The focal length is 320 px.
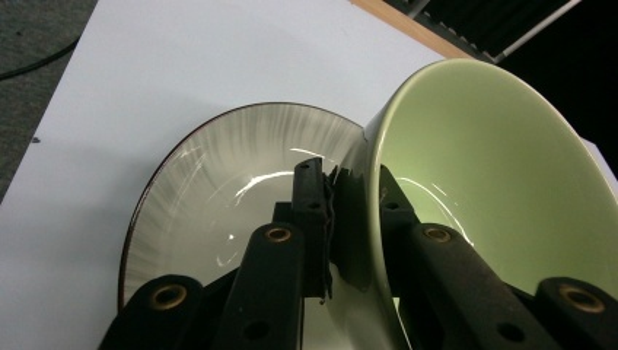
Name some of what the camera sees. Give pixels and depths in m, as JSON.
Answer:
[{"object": "bowl", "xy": [494, 168], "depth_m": 0.171}, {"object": "plate", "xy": [219, 175], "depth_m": 0.155}]

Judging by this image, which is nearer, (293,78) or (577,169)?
(577,169)

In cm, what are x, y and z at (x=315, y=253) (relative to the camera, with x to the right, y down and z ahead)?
(0.2, 1.9, 7.9)

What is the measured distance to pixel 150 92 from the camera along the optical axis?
169 millimetres

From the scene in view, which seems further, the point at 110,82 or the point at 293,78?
the point at 293,78

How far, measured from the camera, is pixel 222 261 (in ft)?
0.474

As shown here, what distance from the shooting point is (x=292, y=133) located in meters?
0.183

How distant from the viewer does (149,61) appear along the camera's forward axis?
0.176 meters

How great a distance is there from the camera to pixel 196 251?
0.138m

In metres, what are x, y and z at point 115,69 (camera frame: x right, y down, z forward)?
(-0.101, -0.055, 0.164)

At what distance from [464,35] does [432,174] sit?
8.160ft

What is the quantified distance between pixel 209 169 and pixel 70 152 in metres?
0.058

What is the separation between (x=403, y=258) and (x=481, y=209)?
0.424 ft

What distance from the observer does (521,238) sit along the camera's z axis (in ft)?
0.556

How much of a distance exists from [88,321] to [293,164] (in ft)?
0.389

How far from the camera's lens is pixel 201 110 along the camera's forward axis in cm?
18.1

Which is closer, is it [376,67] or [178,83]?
[178,83]

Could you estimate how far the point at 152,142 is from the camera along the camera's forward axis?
157mm
